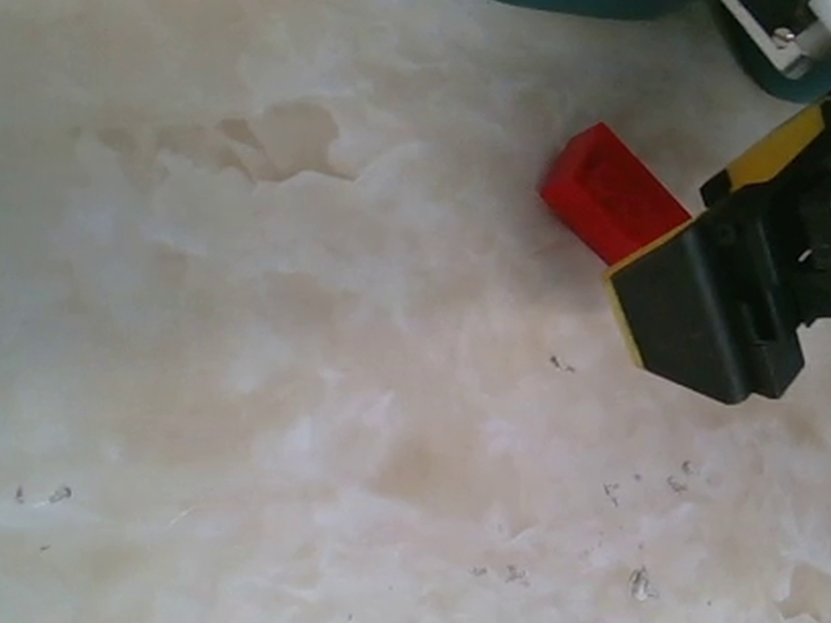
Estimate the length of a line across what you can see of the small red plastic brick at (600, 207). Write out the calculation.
Real size ≈ 3.8 cm
Endpoints: (575, 231), (645, 166)
Apparent size = sqrt((645 - 575)^2 + (231 - 166)^2) = 96 px
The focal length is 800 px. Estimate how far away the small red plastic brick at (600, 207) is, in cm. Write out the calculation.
Depth = focal length * real size / apparent size = 800 * 3.8 / 96 = 31.7 cm
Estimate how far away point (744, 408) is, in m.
0.371
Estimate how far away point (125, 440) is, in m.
0.223
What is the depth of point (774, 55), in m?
0.227
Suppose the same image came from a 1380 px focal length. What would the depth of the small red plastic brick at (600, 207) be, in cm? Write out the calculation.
Depth = focal length * real size / apparent size = 1380 * 3.8 / 96 = 54.6 cm
